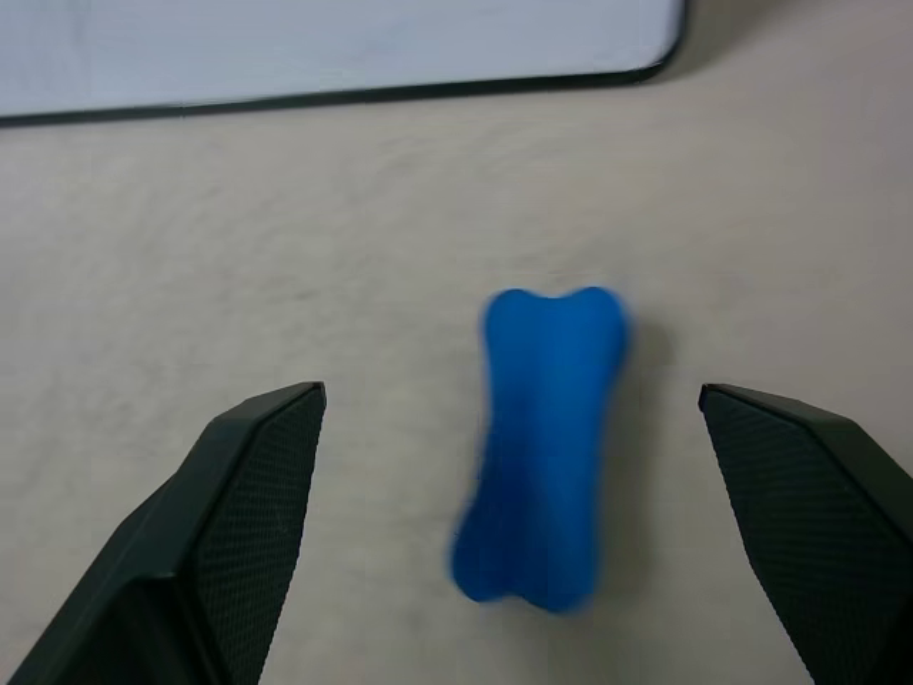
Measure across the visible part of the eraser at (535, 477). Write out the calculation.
Real size ≈ 7.4 cm
Opposite edges: (519, 595), (561, 296)
Size in pixels = sqrt((561 - 519)^2 + (595 - 296)^2) = 302 px
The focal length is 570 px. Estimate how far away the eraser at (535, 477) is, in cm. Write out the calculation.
Distance from the camera = focal length * real size / size in pixels = 570 * 7.4 / 302 = 14.0 cm
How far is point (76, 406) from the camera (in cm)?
20.2
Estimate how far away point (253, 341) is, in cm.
20.1
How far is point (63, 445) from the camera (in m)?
0.196
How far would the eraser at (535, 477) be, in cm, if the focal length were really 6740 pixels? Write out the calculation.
Distance from the camera = focal length * real size / size in pixels = 6740 * 7.4 / 302 = 165.2 cm
